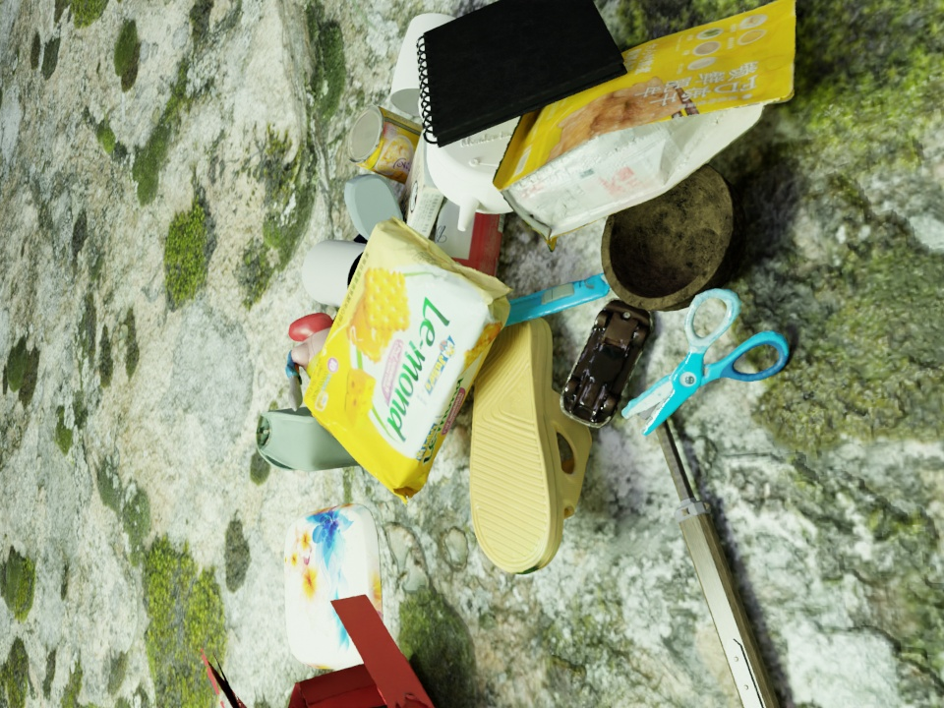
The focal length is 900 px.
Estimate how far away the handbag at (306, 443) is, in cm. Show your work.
Opposite edges: (257, 449), (345, 449)
True span ≈ 9.9 cm
Span in pixels = 345 - 257 = 88 px
Depth = focal length × true span / span in pixels = 900 × 9.9 / 88 = 101.2 cm
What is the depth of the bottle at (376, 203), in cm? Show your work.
Opposite edges: (367, 173), (367, 241)
True span ≈ 7.4 cm
Span in pixels = 241 - 173 = 68 px
Depth = focal length × true span / span in pixels = 900 × 7.4 / 68 = 97.9 cm
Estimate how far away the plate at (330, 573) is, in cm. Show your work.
Opposite edges: (333, 507), (333, 670)
True span ≈ 19.3 cm
Span in pixels = 670 - 507 = 163 px
Depth = focal length × true span / span in pixels = 900 × 19.3 / 163 = 106.6 cm
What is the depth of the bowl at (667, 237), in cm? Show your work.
Opposite edges: (605, 277), (735, 207)
True span ≈ 11.7 cm
Span in pixels = √((735 - 605)² + (277 - 207)²) = 148 px
Depth = focal length × true span / span in pixels = 900 × 11.7 / 148 = 71.1 cm
